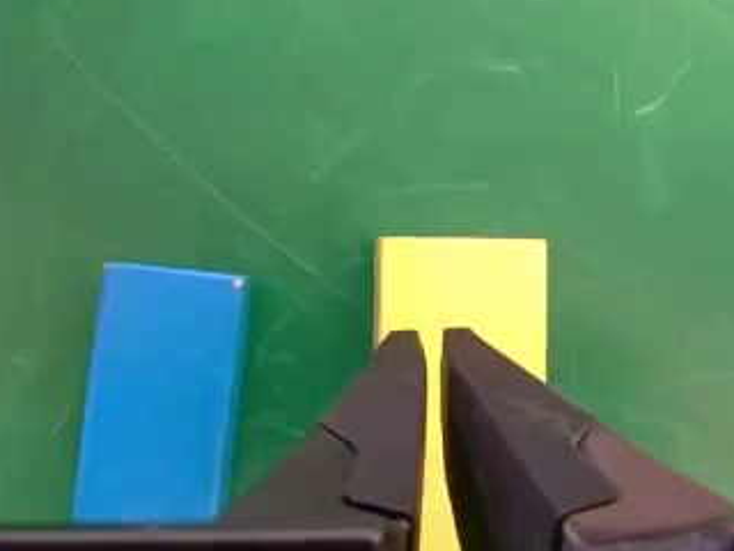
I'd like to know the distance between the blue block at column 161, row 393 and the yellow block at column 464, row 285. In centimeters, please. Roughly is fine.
5cm
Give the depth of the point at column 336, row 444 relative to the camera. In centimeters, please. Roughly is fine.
7cm
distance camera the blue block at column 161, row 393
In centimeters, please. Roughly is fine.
13cm
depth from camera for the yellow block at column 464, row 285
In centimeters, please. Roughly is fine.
13cm
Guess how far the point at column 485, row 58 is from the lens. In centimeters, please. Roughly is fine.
14cm
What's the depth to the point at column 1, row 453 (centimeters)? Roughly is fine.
14cm
